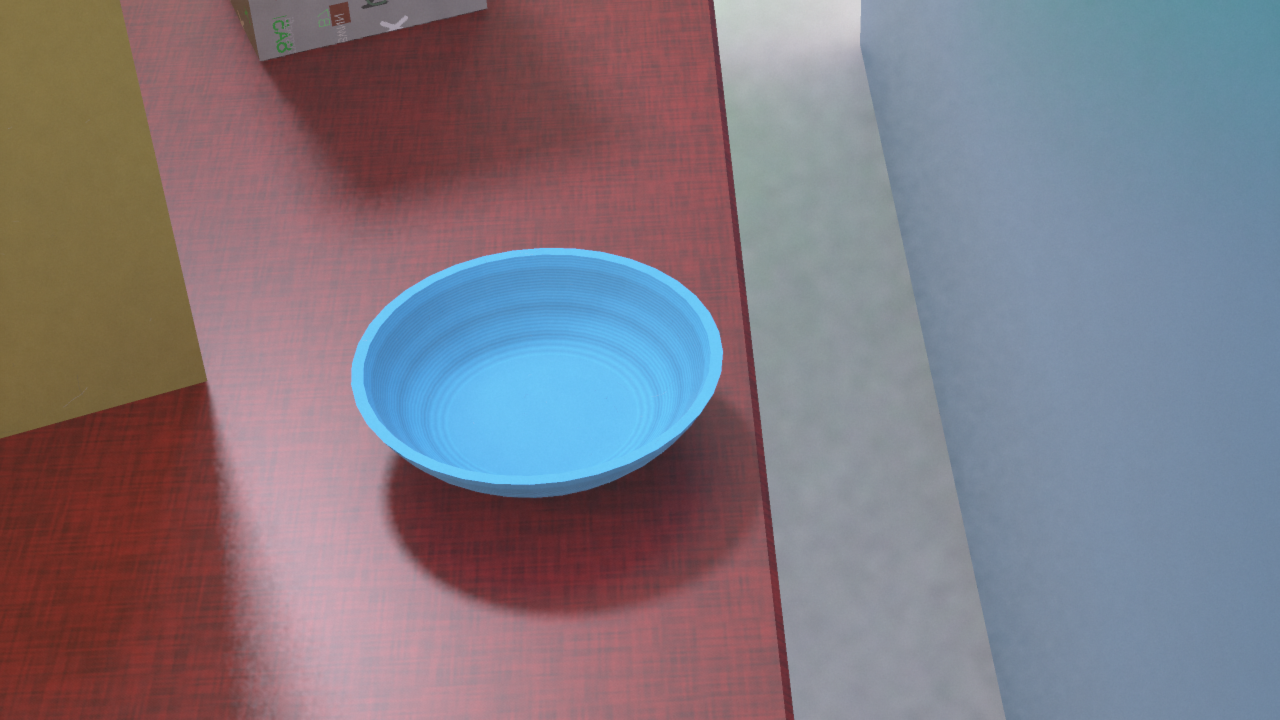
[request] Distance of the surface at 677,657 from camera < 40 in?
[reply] Yes.
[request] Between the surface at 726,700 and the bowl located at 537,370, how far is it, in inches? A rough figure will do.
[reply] 5
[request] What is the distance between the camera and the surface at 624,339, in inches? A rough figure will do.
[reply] 21
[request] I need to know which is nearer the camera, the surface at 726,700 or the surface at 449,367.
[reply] surface at 726,700
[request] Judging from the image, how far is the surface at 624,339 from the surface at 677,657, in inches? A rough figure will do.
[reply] 4
